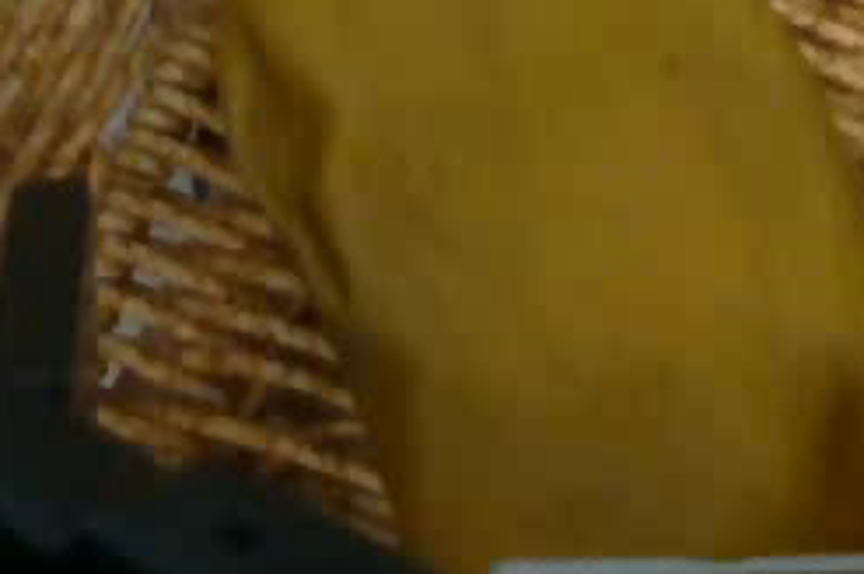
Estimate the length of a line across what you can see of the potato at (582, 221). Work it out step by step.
Actual span ≈ 4.9 cm
Endpoints: (338, 331), (830, 111)
Apparent span = √((830 − 338)² + (331 − 111)²) = 539 px
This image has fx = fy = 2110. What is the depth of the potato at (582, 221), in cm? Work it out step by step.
Depth = focal length × actual span ÷ apparent span = 2110 × 4.9 ÷ 539 = 19.2 cm
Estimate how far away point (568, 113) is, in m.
0.191
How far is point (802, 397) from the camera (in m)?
0.183
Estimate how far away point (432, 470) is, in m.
0.188
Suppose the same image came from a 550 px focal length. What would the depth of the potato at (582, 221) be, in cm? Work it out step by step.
Depth = focal length × actual span ÷ apparent span = 550 × 4.9 ÷ 539 = 5.0 cm
